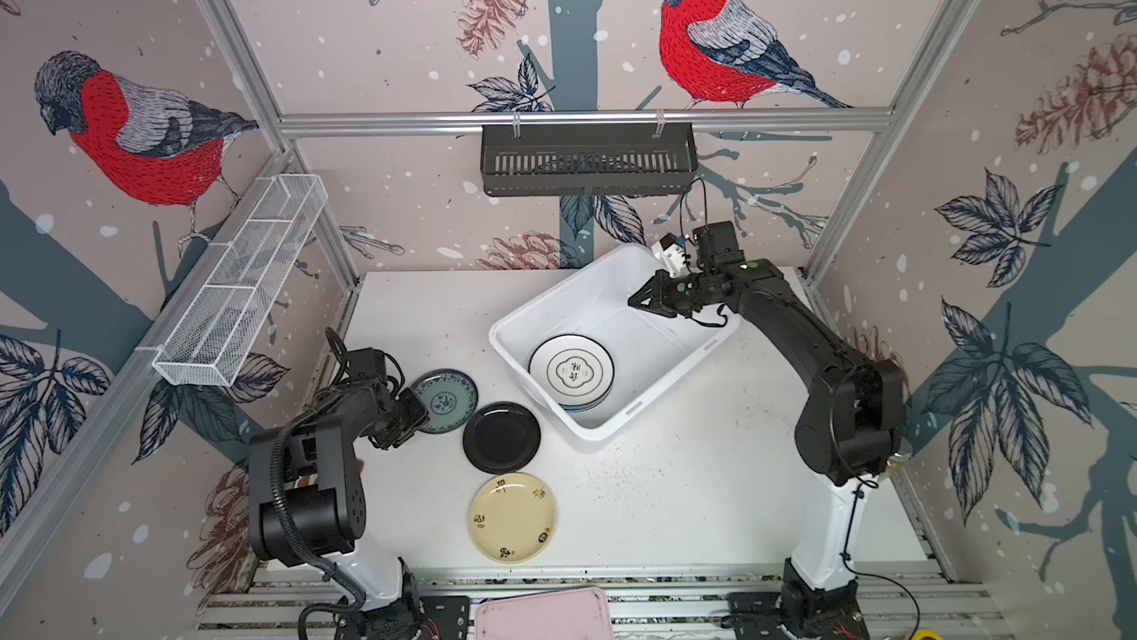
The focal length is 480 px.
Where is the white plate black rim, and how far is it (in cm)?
(577, 371), 102.3 cm
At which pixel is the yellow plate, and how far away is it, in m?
(512, 515), 0.851 m
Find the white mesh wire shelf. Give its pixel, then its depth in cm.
(211, 342), 71.5 cm
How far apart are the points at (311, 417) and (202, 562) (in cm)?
46.1
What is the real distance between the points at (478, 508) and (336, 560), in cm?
36.7
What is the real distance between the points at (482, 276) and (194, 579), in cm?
81.0
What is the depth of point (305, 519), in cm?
52.2
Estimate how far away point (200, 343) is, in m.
0.712
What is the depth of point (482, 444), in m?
0.933
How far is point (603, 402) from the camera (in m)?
0.976
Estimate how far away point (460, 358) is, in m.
1.081
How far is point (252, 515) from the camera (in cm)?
46.3
